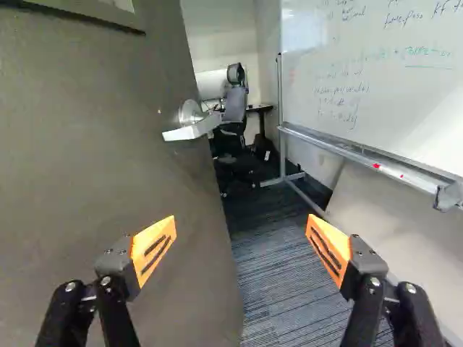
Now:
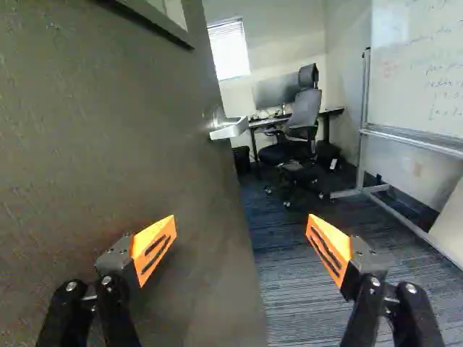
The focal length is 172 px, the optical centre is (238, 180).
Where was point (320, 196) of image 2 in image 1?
[253, 185]
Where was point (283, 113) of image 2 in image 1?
[221, 107]
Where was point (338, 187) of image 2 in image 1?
[268, 176]
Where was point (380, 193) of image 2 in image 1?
[298, 180]
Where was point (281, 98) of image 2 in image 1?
[219, 92]
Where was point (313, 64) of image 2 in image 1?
[238, 63]
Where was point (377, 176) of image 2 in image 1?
[298, 165]
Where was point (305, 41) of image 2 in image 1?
[238, 37]
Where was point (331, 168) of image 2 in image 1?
[266, 159]
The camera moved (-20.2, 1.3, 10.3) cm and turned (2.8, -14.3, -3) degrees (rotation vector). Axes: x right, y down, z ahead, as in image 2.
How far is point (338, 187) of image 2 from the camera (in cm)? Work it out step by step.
In image 1: (268, 176)
Lens distortion: small
Corrected for the turn = (268, 176) rotated by (-2.8, 14.3, 3) degrees = (315, 187)
Disparity in x = 315 - 338 = -23 px
Pixels from centre = 315 - 238 = 77 px
Depth = (focal length * move right - pixels from centre * move ahead) / disparity = (172 * (-20.2) - 77 * 10.3) / (-23) = (-3474.4 - 793.1) / (-23) = -4267.5 / (-23) = 185.5 cm
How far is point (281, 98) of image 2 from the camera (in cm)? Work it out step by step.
In image 1: (219, 92)
Lens distortion: small
Corrected for the turn = (219, 92) rotated by (-2.8, 14.3, 3) degrees = (266, 102)
Disparity in x = 266 - 281 = -15 px
Pixels from centre = 266 - 238 = 28 px
Depth = (focal length * move right - pixels from centre * move ahead) / disparity = (172 * (-20.2) - 28 * 10.3) / (-15) = (-3474.4 - 288.4) / (-15) = -3762.8 / (-15) = 250.9 cm
